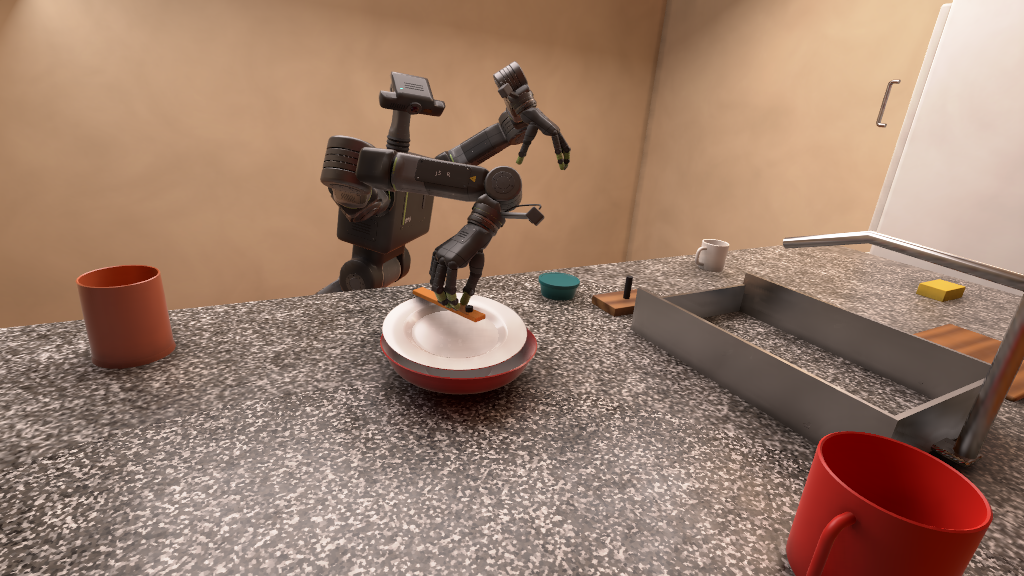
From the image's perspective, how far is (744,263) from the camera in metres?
1.704

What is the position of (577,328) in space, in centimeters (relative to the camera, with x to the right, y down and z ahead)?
(14.3, 8.8, 112.3)

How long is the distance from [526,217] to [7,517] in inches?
29.84

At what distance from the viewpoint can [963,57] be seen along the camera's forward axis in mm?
1718

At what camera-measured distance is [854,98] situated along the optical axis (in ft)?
7.787

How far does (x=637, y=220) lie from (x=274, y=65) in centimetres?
247.9

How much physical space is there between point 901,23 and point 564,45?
1628mm

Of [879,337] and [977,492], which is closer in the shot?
[977,492]

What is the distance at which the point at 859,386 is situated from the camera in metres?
0.971

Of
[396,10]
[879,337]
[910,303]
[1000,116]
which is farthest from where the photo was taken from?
[396,10]

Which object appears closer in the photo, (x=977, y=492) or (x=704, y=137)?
(x=977, y=492)

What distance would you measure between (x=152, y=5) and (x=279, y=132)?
2.163 feet

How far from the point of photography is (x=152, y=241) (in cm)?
240.3

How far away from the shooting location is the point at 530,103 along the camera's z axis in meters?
1.302

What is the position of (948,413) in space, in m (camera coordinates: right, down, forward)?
(0.655, 0.188, 0.771)

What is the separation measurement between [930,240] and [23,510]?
2.455m

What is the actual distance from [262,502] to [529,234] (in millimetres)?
2884

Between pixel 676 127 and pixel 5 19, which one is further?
pixel 676 127

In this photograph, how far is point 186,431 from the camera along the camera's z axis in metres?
0.709

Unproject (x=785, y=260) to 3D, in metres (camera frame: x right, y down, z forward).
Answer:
(0.946, -0.095, 1.778)

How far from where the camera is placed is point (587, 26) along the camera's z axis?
10.087 feet

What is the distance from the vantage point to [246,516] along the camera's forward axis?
0.580 m

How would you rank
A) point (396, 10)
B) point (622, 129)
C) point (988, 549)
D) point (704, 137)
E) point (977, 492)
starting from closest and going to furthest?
point (977, 492), point (988, 549), point (396, 10), point (704, 137), point (622, 129)
